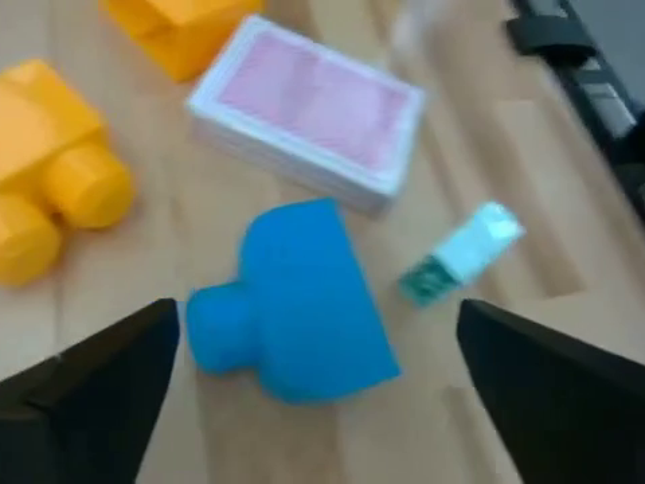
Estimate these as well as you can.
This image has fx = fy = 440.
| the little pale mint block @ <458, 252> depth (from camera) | 15.9 cm. |
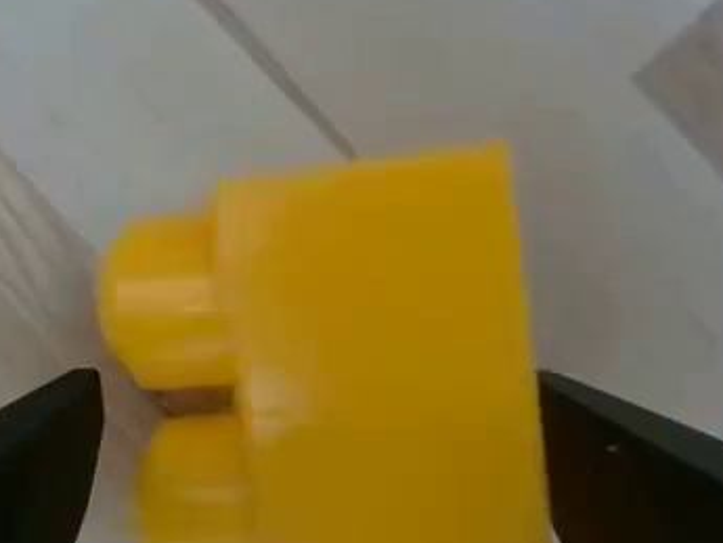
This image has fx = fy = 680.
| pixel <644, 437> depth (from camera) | 8.5 cm. |
